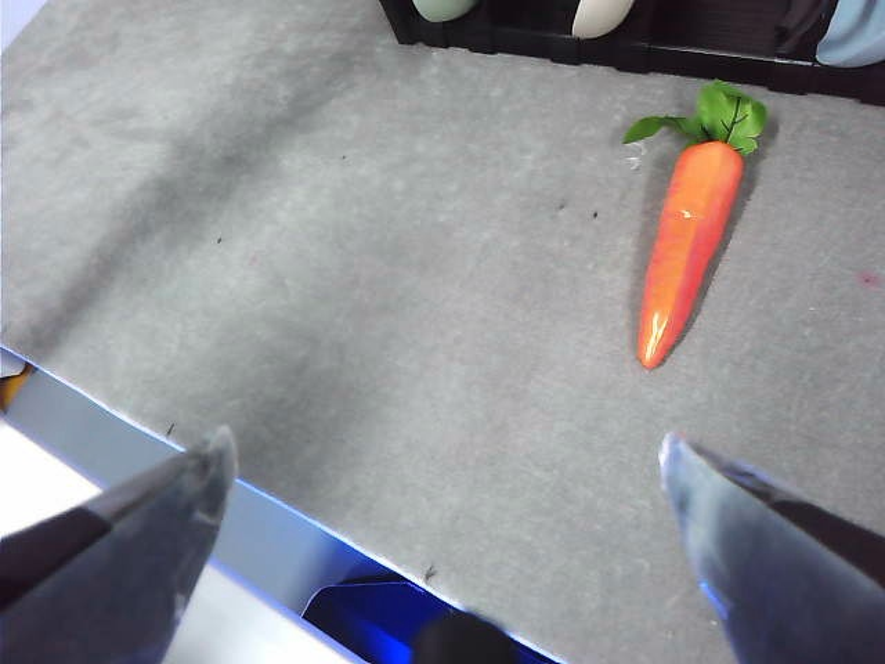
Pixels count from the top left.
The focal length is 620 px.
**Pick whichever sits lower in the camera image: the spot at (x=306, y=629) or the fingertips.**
The spot at (x=306, y=629) is lower in the camera image.

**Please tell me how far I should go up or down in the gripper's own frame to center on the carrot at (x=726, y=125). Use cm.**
It's 5.1 centimetres up in the gripper's frame.

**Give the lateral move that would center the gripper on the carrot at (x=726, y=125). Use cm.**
Estimate: 16.8 centimetres right.

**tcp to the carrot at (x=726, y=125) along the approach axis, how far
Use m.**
Approx. 0.288 metres.

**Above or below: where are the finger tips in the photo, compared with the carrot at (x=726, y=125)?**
In the photo, the finger tips are below the carrot at (x=726, y=125).

